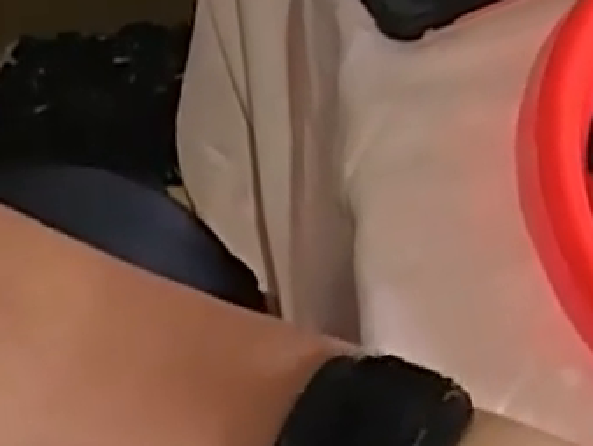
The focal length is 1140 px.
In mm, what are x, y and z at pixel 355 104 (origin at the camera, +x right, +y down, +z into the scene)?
(22, -44, 419)

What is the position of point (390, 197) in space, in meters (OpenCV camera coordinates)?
(0.033, -0.009, 0.398)

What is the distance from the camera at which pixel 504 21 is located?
0.426 m

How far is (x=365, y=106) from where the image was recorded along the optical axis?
416 mm

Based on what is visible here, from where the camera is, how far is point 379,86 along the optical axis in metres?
0.419

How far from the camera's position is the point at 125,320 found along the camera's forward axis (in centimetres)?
26.7

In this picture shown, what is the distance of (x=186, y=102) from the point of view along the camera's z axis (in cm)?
70.7

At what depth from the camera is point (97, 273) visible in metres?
0.282

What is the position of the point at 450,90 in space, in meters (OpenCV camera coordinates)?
(0.056, -0.049, 0.412)

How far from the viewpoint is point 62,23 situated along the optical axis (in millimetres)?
1011

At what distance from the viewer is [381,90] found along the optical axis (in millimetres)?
418

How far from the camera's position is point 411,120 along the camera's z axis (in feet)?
1.339
